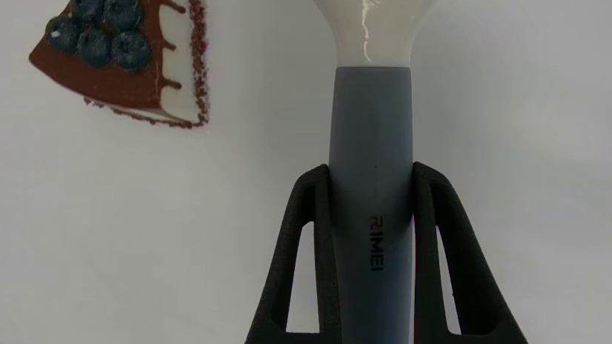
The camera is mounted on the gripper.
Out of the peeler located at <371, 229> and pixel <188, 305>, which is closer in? the peeler located at <371, 229>
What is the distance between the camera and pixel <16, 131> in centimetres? 26.7 centimeters
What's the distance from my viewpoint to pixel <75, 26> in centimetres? 19.8 centimeters
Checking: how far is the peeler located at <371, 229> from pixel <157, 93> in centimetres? 11.2 centimeters
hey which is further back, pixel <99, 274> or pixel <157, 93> pixel <99, 274>
